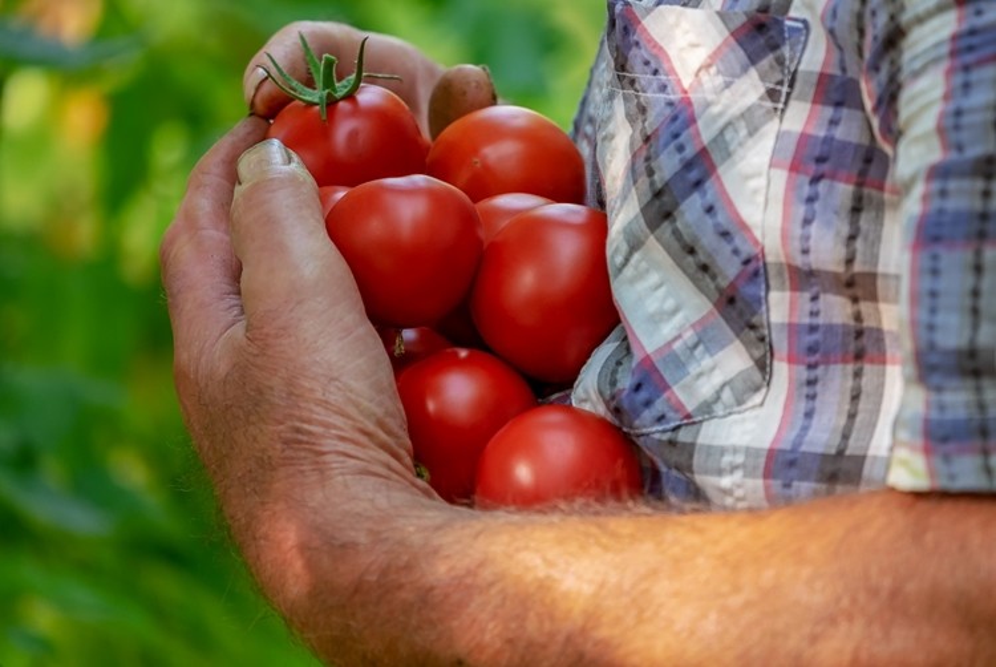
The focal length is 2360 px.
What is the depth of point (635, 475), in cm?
76.7
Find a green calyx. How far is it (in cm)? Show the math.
Pixel: (322, 79)
Opposite edges: (270, 79), (400, 77)
Size in pixels = sqrt((400 - 270)^2 + (79 - 77)^2) = 130 px
Physical size: about 4.7 cm
Distance from the camera = focal length * physical size / size in pixels = 2360 * 4.7 / 130 = 85.3 cm
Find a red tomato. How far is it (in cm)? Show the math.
Pixel: (546, 291)
Opposite edges: (533, 376), (559, 203)
Size in pixels = sqrt((559 - 533)^2 + (376 - 203)^2) = 175 px
Physical size: about 5.9 cm
Distance from the camera = focal length * physical size / size in pixels = 2360 * 5.9 / 175 = 79.6 cm
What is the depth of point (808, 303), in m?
0.717
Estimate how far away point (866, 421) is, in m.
0.711
